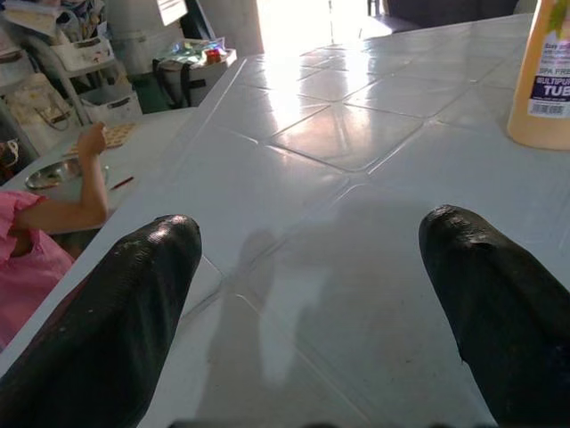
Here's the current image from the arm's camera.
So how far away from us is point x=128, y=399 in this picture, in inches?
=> Point x=128, y=399 sits about 2.6 inches away.
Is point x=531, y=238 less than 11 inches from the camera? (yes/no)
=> Yes.
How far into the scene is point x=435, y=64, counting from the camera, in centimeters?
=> It's 41.6 centimeters away.
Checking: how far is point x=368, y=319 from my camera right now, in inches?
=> Its depth is about 5.2 inches.
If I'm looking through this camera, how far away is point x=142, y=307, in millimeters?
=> I'd say 67 millimeters.
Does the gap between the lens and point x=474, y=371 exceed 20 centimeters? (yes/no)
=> No.
